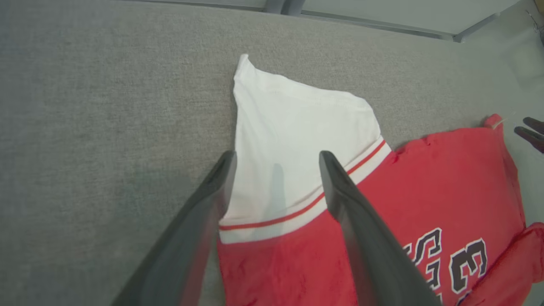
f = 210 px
Going by depth from the camera, is point (450,272) the nearer one relative to point (495,62)? Answer in JSON. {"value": true}
Looking at this photo, would you say point (398,181) is nearer to the camera than point (450,177)? Answer in JSON. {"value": true}
Which object lies further away from the lens, point (109,144) or point (402,24)? Answer in JSON. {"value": "point (402,24)"}
Depth of point (197,146) from the viewer (centimeters)? Answer in JSON. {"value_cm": 13.8}
In the actual world, point (495,62) is how far from point (450,272) (centimeters)? Answer in JSON. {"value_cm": 41.7}
Point (109,144) and point (450,177): distance (centimeters)? Answer in JSON. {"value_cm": 32.0}
